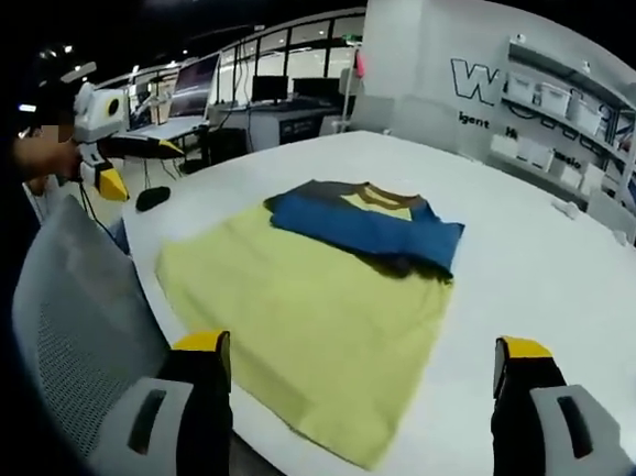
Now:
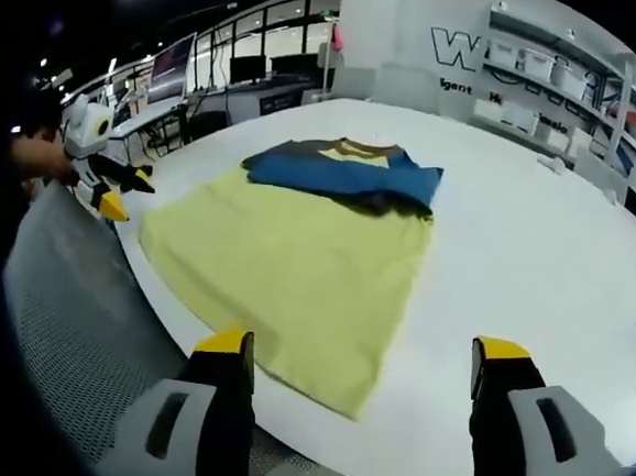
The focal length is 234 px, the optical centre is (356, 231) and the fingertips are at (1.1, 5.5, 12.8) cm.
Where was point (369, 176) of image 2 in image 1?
[392, 232]
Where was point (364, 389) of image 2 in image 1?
[381, 446]
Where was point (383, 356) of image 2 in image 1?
[400, 417]
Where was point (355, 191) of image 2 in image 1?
[379, 251]
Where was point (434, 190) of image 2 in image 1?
[455, 250]
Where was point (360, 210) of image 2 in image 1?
[383, 270]
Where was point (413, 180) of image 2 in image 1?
[435, 239]
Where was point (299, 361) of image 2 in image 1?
[322, 419]
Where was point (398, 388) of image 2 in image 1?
[415, 442]
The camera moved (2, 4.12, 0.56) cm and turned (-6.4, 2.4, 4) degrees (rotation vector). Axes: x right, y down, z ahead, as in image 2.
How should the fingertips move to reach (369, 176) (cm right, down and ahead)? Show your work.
In image 1: (392, 232)
Lens distortion: small
Corrected for the turn = (392, 232) rotated by (6.4, -2.4, -4) degrees = (381, 204)
Parallax in y = 204 - 176 = 28 px
Pixels from centre = 204 - 231 = -27 px
Depth = (focal length * move down - pixels from centre * move ahead) / parallax = (234 * 4.12 - (-27) * 0.56) / 28 = (964.08 - (-15.12)) / 28 = 979.2 / 28 = 35.0 cm
Right of the camera ~ 2.0 cm
Down from the camera ~ -8.4 cm
From the fingertips = (right, down, depth) - fingertips = (2.0, -8.4, 35.0) - (1.1, 5.5, 12.8) = (0.9, -13.9, 22.2) cm
Is that point where the fingertips would close? no
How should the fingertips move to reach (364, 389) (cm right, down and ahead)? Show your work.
In image 1: (381, 446)
Lens distortion: too large to triangulate
Depth by eye ~ 13.7 cm
Right of the camera ~ 0.6 cm
Down from the camera ~ 11.2 cm
From the fingertips = (right, down, depth) - fingertips = (0.6, 11.2, 13.7) - (1.1, 5.5, 12.8) = (-0.5, 5.7, 0.9) cm
Is that point where the fingertips would close? no
